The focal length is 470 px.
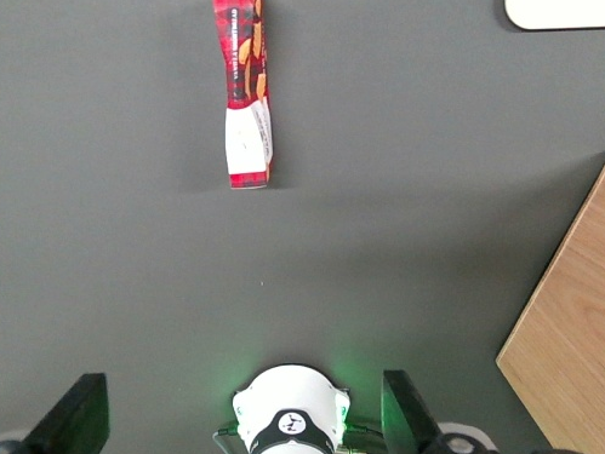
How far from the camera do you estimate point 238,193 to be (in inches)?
25.20

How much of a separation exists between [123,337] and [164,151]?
0.309m

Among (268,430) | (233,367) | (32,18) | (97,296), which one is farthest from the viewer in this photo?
(233,367)

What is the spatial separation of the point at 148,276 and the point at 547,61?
60.3 centimetres

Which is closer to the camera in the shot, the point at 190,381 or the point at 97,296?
the point at 97,296

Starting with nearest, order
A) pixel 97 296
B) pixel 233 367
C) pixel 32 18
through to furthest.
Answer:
pixel 32 18 < pixel 97 296 < pixel 233 367

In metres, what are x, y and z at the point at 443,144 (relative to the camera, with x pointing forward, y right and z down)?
(0.625, 0.183, -0.108)

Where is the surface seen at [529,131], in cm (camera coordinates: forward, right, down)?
(62.2, 29.2, -12.4)

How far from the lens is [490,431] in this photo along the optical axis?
81.2 centimetres

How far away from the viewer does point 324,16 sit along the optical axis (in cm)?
56.2

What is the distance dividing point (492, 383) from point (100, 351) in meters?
0.632

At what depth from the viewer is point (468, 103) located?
60.6 cm

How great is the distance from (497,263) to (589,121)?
0.219 metres

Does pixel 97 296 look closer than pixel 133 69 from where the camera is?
No

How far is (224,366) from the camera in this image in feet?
2.452

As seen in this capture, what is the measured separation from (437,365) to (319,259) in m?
0.266

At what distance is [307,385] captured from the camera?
0.716 m

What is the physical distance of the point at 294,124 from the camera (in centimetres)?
60.8

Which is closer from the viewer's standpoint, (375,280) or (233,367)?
(375,280)

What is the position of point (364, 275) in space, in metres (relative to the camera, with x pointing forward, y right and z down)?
(0.693, 0.089, 0.071)

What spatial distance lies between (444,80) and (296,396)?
0.481 metres

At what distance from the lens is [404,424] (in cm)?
12.0

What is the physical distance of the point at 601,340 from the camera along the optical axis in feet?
1.818
